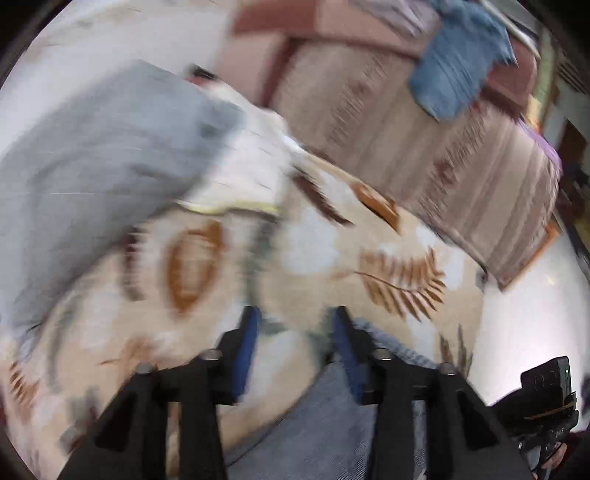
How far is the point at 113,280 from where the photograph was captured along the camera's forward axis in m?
0.278

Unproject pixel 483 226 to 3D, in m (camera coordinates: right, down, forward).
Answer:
(0.373, -0.054, 0.326)

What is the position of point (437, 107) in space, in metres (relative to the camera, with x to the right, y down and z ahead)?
(0.292, -0.299, 0.319)

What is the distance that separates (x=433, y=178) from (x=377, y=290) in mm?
274

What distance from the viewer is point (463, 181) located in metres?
0.341

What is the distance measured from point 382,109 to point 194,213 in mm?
450

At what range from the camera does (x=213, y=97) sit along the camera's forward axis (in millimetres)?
355

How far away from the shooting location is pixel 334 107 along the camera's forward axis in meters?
0.453

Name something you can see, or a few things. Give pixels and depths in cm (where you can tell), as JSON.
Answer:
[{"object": "blue towel", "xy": [460, 62]}, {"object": "pants", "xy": [325, 424], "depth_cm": 17.7}, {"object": "brown striped bedspread", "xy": [423, 155], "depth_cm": 37.8}]

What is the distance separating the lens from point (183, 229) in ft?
1.175

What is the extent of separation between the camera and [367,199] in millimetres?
401

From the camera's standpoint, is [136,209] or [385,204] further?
[385,204]

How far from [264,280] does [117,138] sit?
0.341 m

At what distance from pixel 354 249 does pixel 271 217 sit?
5.73 inches

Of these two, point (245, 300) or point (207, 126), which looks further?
point (207, 126)

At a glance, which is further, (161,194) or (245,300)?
(161,194)

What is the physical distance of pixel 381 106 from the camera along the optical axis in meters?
0.397

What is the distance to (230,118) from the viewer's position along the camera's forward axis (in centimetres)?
35.3
